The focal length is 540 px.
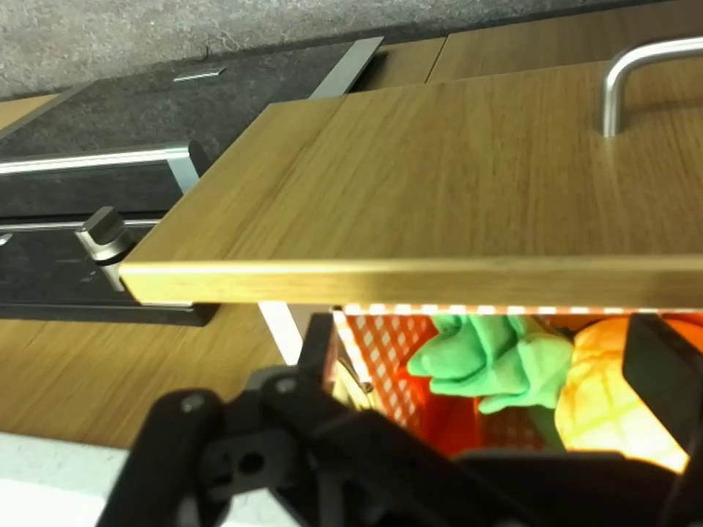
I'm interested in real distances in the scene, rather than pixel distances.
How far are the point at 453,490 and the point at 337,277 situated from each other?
10.4 centimetres

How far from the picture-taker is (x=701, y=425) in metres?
0.09

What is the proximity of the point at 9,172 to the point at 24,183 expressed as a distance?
0.054 ft

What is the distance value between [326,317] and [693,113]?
155 millimetres

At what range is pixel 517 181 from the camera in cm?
18.5

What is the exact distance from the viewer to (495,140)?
21.2 cm

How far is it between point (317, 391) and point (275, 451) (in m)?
0.01

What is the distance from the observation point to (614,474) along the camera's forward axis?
0.09 meters

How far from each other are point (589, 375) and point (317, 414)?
153 mm

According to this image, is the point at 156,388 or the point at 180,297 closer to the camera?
the point at 180,297

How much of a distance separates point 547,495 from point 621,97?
0.15m

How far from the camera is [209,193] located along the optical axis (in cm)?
23.8

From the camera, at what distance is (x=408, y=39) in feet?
3.01

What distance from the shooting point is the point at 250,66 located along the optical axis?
32.87 inches

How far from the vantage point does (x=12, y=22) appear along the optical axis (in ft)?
3.59

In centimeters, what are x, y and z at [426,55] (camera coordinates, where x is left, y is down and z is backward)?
(-10.9, -30.3, -78.0)

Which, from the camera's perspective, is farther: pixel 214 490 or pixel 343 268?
pixel 343 268

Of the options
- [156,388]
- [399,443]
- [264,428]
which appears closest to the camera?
[399,443]

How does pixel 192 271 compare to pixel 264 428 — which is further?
pixel 192 271

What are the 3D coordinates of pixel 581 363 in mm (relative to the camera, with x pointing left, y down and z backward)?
(-97, 42, -222)

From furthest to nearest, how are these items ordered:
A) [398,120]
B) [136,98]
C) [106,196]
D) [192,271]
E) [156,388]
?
[136,98]
[106,196]
[156,388]
[398,120]
[192,271]

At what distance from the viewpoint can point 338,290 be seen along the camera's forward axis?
17.9 centimetres

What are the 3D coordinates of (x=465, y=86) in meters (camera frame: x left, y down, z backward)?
(-0.056, -0.087, -0.262)
